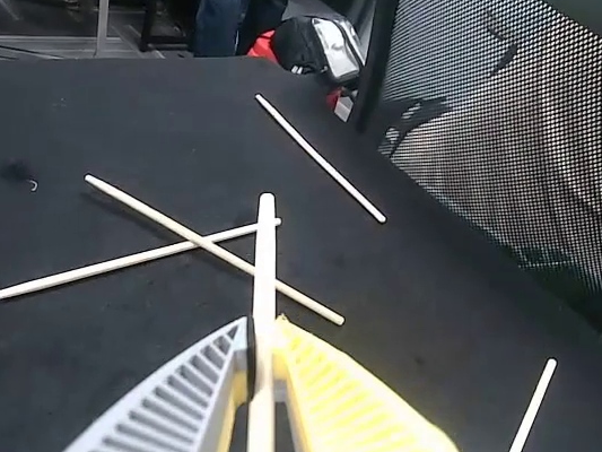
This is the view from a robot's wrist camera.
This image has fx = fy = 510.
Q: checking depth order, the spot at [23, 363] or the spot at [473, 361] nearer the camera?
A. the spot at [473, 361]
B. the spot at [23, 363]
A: B. the spot at [23, 363]
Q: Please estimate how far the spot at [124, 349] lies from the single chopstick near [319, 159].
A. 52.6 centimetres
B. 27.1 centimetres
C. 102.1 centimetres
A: B. 27.1 centimetres
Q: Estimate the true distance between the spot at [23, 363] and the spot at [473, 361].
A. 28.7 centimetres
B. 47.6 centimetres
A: A. 28.7 centimetres
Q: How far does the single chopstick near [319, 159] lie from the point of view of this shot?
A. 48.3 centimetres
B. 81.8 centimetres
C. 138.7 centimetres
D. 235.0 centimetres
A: A. 48.3 centimetres
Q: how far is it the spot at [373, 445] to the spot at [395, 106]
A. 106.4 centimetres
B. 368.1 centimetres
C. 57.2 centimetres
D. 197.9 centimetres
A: C. 57.2 centimetres
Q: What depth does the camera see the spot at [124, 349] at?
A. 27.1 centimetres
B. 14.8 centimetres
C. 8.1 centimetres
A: A. 27.1 centimetres
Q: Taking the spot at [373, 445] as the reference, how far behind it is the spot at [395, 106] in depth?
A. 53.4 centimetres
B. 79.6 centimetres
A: A. 53.4 centimetres
